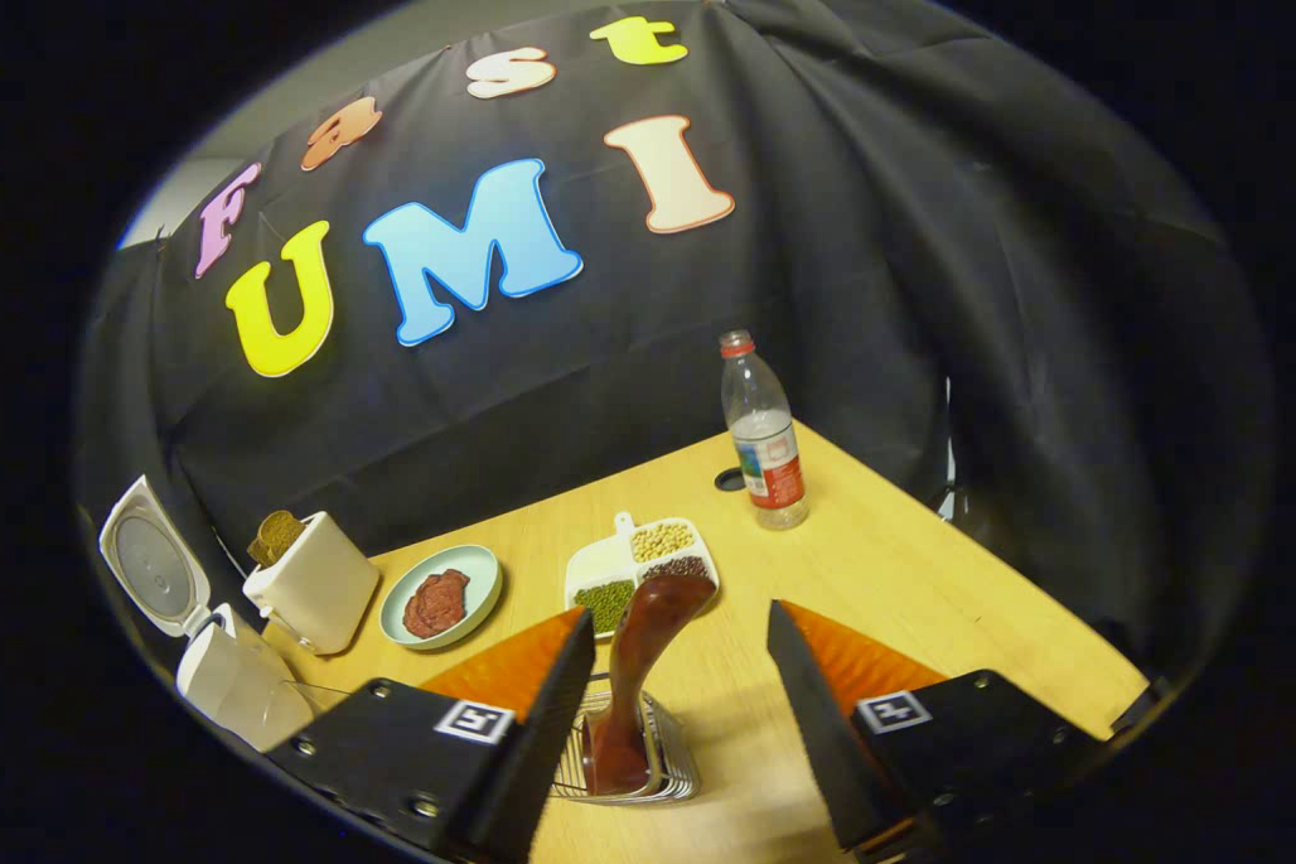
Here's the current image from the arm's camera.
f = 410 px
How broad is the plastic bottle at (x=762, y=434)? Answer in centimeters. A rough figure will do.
The plastic bottle at (x=762, y=434) is roughly 6 cm across.
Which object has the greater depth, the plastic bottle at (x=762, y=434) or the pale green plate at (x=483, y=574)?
From the camera's viewpoint, the farther of the plastic bottle at (x=762, y=434) and the pale green plate at (x=483, y=574) is the pale green plate.
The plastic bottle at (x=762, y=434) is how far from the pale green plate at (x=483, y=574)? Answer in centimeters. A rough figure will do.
The distance from the pale green plate at (x=483, y=574) to the plastic bottle at (x=762, y=434) is 39 cm.
